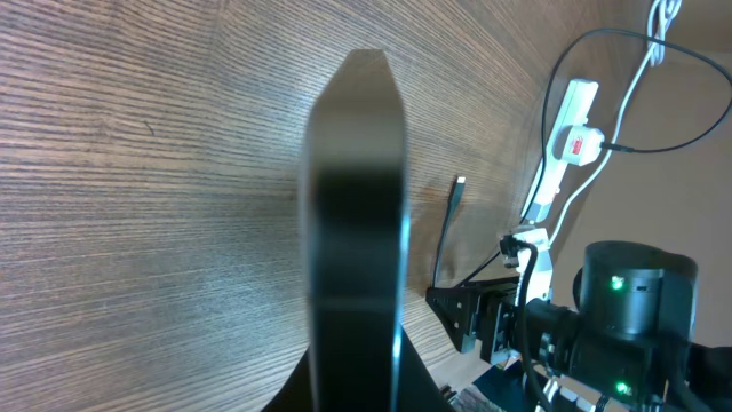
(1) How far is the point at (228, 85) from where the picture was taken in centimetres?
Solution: 17.3 cm
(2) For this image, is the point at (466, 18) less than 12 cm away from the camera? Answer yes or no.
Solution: no
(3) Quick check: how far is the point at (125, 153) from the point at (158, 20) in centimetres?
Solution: 5.6 cm
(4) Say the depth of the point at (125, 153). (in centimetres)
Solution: 15.4 cm
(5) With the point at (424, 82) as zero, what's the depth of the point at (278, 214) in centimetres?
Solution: -4.9 cm
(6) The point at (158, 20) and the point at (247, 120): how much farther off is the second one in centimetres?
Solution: 4.3 cm
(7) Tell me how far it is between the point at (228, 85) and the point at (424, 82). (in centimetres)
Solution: 15.2 cm
